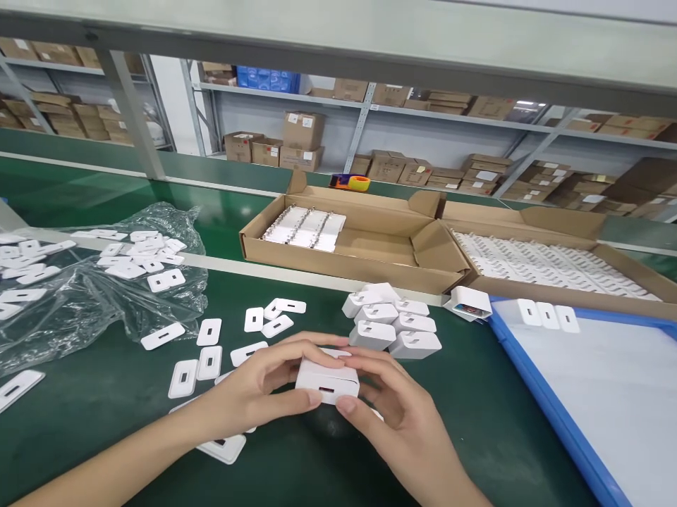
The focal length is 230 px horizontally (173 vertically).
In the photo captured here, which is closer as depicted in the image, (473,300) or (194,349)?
(194,349)

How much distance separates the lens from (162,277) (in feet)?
1.23

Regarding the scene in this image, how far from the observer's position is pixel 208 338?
30.2 centimetres

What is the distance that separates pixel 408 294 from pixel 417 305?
0.09 m

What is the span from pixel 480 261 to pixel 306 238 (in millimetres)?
379

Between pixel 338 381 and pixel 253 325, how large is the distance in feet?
0.62

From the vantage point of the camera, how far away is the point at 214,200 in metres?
4.84

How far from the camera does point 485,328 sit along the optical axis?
424mm

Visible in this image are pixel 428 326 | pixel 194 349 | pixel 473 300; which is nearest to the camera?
pixel 194 349

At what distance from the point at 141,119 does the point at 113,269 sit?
603 millimetres

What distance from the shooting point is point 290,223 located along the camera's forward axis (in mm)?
529

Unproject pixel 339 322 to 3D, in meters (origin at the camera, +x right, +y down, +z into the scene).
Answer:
(-0.001, 0.146, 0.380)

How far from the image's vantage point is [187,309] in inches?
13.24

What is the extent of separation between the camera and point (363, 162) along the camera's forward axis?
287.1cm

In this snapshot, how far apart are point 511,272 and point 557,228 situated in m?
0.40

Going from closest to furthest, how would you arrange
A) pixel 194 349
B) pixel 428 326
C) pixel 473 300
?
pixel 194 349 < pixel 428 326 < pixel 473 300

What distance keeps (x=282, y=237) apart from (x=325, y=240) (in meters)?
0.09

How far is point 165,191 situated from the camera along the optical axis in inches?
31.36

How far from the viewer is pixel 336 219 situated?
59.0 centimetres

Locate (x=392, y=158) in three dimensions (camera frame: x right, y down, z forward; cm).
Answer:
(64.2, -154.6, 293.1)

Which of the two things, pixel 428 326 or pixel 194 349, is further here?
pixel 428 326

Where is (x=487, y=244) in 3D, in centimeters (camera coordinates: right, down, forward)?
(35.2, -2.9, 61.1)
